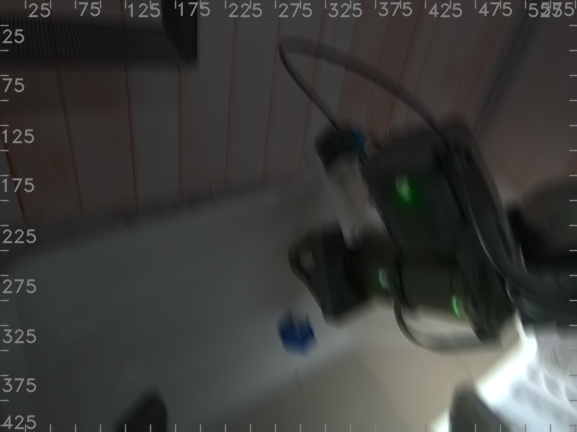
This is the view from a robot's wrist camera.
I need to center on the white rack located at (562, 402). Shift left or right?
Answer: right
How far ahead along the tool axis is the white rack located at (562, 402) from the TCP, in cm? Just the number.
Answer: 20.3
